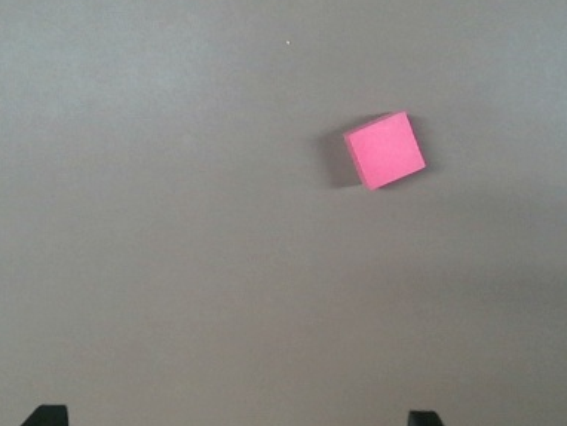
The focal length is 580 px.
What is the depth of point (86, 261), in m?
0.644
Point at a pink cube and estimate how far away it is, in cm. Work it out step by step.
Location: (383, 147)
Endpoints: (355, 162), (414, 138)
Size in pixels = √((414 - 355)² + (162 - 138)²) = 64 px
Physical size ≈ 6.2 cm
Distance = focal length × physical size / size in pixels = 580 × 6.2 / 64 = 56.2 cm
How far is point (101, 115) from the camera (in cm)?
61.6
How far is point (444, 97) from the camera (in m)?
0.603
